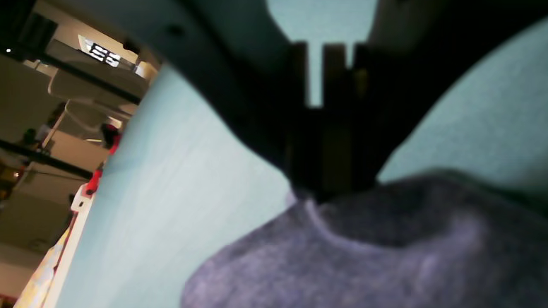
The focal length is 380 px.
Give an estimate of the distance between the spot at pixel (269, 179) and the spot at pixel (462, 143).
A. 268 millimeters
B. 561 millimeters
C. 1174 millimeters
D. 128 millimeters
=> D
Tell me the distance from the camera to the spot at pixel (462, 143).
A. 240 millimeters
B. 133 millimeters
C. 74 millimeters
=> B
Tell me how far it is between the spot at pixel (260, 207) and the spot at pixel (45, 236).
A. 4698 millimeters
B. 2335 millimeters
C. 19005 millimeters
D. 9449 millimeters
=> A
What's the depth to the spot at pixel (253, 220)?
A. 231 millimeters
B. 108 millimeters
=> A
From the spot at pixel (253, 220), how far is the spot at pixel (61, 194)?
A. 2396 millimeters
B. 8376 millimeters
C. 4479 millimeters
=> C
Between the spot at pixel (61, 194) and the spot at pixel (260, 207), which is nearer the lens?
A. the spot at pixel (260, 207)
B. the spot at pixel (61, 194)
=> A
Is the spot at pixel (269, 179) at a shallower depth than the spot at pixel (45, 236)?
A. Yes
B. No
=> A
